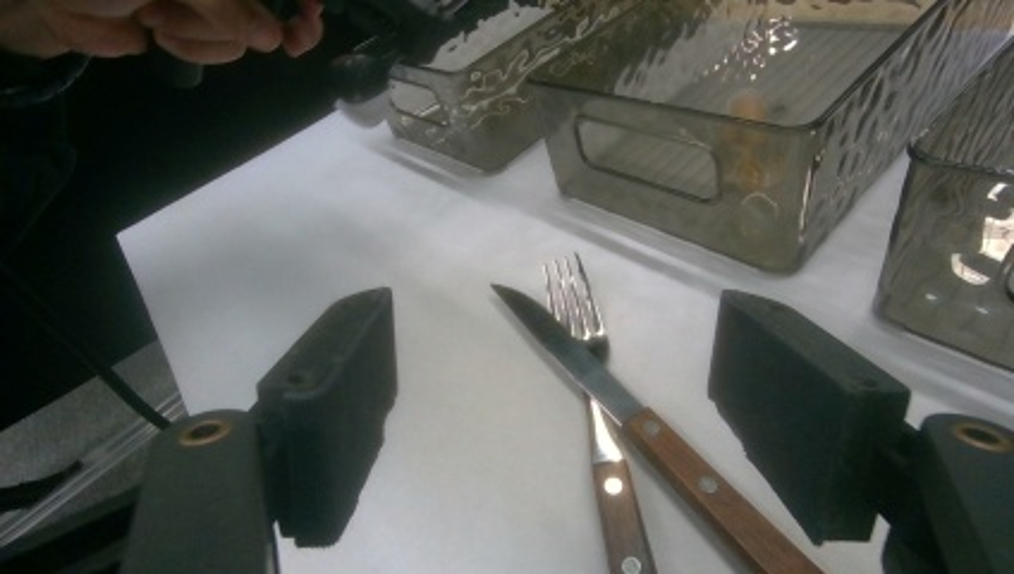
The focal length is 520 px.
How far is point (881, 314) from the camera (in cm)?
20.5
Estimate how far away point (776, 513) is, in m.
0.17
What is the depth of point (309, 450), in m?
0.07
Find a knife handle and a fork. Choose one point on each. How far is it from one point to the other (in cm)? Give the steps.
Knife handle: at (701, 496), depth ≈ 16.9 cm
Fork: at (572, 304), depth ≈ 26.1 cm
Offset in the image plane ≈ 6.7 cm
Depth offset = 26.1 - 16.9 = 9.2 cm
Total distance = sqrt(offset in the image plane^2 + depth offset^2) = sqrt(6.7^2 + 9.2^2) = 11.4 cm
